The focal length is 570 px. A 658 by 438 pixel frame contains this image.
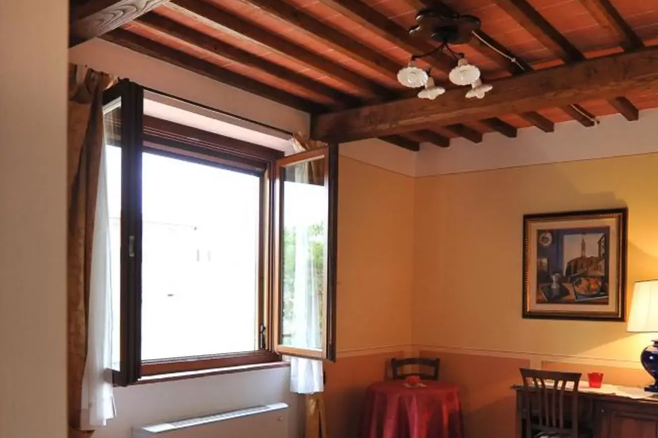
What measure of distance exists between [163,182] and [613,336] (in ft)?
11.3

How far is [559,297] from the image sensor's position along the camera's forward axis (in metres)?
4.44

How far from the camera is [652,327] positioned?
346 cm

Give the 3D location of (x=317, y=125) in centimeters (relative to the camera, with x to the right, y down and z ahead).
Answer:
(-2, -68, 476)

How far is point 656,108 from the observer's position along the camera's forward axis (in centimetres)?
410

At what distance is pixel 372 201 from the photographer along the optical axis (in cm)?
515

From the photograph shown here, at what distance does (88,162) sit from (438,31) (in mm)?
1900

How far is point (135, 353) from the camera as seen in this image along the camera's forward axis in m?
3.05

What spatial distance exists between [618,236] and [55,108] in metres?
4.22

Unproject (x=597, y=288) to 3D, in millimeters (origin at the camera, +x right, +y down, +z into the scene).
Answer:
(2160, 545, 4233)

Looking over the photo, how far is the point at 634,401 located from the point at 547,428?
0.69 m

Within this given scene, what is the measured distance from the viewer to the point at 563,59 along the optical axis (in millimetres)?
3511

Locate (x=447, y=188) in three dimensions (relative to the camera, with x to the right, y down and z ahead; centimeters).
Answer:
(115, -26, 534)

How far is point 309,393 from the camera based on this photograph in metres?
4.38

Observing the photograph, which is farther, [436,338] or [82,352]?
[436,338]

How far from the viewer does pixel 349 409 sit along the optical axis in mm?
4768

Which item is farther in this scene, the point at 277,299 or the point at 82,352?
the point at 277,299

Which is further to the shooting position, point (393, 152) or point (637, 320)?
point (393, 152)

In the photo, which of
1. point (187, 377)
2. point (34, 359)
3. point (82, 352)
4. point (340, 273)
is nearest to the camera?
point (34, 359)

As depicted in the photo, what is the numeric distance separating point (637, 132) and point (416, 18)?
214cm

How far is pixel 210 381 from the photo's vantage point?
13.2ft

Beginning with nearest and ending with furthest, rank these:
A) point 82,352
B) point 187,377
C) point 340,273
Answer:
point 82,352 < point 187,377 < point 340,273

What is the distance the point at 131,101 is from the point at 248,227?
1.60m
